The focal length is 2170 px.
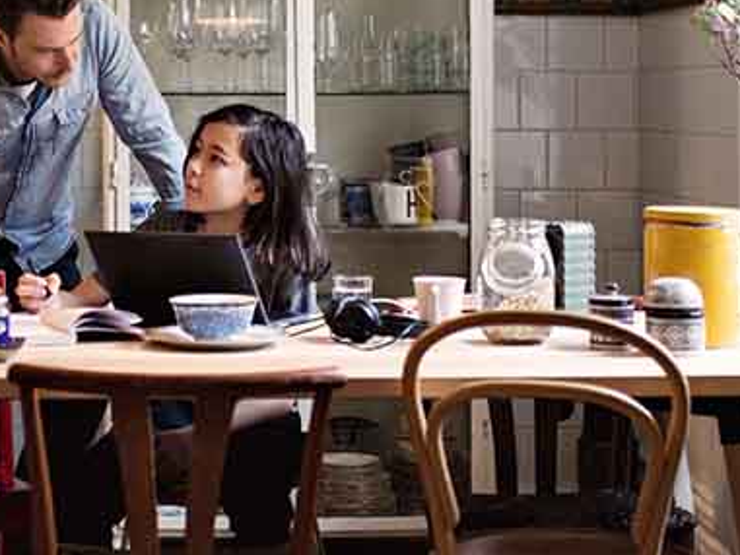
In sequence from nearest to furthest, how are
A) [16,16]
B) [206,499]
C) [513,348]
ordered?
[206,499]
[513,348]
[16,16]

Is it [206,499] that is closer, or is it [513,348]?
[206,499]

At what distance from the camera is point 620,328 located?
10.1ft

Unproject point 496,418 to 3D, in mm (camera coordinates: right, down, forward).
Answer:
(252, 282, 4393)

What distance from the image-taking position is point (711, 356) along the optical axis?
3.58m

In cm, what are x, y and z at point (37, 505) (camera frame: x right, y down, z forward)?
(-49, 33, 316)

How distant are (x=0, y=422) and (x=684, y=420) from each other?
66.1 inches

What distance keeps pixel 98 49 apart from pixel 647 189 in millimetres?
1878

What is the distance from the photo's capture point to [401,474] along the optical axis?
18.9 ft

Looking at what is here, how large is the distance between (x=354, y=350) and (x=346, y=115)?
7.04 feet

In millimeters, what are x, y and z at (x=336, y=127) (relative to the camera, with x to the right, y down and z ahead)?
(-88, -396, 5730)

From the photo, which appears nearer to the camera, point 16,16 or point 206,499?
point 206,499

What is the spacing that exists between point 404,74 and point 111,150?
796 mm

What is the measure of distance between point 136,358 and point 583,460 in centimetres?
120

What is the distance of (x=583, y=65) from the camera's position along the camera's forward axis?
6059 mm

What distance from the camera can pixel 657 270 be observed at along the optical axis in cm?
381

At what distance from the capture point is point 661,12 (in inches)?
229

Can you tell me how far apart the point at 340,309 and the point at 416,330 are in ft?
0.55

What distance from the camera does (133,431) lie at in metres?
3.09

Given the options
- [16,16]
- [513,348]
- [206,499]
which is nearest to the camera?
[206,499]

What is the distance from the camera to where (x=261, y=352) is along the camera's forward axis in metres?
3.57

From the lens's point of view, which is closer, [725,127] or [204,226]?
[204,226]

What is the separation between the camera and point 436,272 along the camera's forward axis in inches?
226
